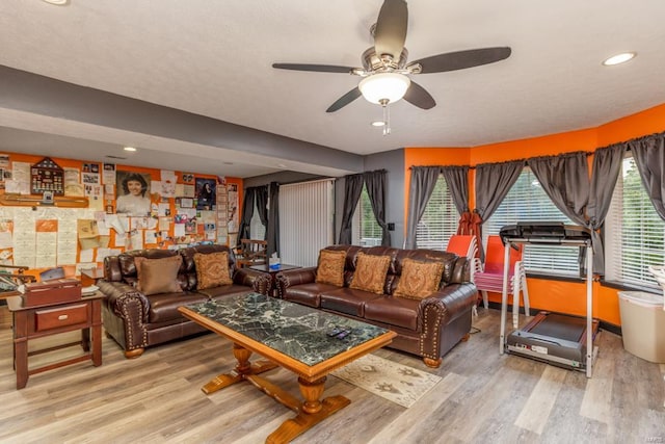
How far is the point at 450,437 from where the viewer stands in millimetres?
1984

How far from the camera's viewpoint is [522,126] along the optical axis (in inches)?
154

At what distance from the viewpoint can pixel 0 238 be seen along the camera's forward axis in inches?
190

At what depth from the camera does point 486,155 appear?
4.86 meters

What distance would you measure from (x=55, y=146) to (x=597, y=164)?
7.10 meters

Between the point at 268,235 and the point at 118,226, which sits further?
the point at 268,235

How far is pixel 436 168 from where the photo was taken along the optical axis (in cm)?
495

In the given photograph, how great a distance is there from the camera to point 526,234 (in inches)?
121

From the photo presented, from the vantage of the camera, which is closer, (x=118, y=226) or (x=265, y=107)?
(x=265, y=107)

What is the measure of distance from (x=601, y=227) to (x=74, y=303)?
5.68 meters

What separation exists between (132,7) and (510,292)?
4914 mm

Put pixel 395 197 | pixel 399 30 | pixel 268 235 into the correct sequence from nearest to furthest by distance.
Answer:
pixel 399 30 → pixel 395 197 → pixel 268 235

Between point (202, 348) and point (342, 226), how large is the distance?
309 cm

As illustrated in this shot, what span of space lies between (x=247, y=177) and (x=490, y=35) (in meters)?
6.38

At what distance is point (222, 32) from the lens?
197 centimetres

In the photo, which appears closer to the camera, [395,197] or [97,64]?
[97,64]

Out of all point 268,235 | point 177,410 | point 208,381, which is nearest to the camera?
point 177,410

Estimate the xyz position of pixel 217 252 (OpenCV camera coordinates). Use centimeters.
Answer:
(-154, 40, 430)

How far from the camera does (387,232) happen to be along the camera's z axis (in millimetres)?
5152

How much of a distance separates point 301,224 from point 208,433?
4743mm

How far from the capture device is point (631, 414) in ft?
7.20

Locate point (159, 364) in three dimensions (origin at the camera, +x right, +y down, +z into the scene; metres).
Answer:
(-1.59, 1.31, 2.94)

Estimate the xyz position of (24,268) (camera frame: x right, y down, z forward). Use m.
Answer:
(-4.05, 0.61, 4.21)
